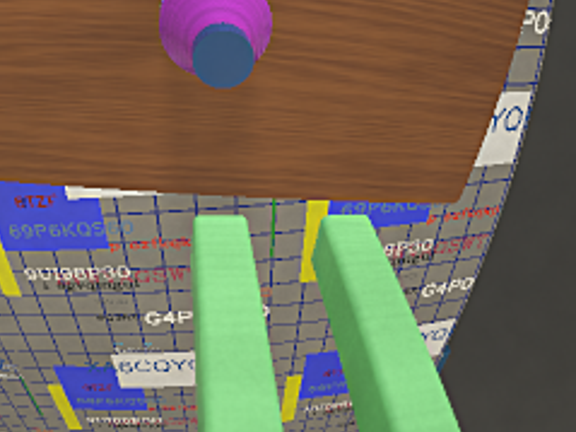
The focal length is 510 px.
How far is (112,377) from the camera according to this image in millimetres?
669

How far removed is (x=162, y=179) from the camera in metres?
0.470

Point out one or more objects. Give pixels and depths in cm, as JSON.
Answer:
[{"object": "bottle", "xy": [208, 8], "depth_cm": 24.3}]

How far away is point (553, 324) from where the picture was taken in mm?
2536

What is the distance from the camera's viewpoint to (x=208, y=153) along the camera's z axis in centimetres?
46.1

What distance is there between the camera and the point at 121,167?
45.4 cm

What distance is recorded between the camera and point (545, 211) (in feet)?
6.338

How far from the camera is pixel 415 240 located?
587mm

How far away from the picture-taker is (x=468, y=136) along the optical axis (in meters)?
0.507
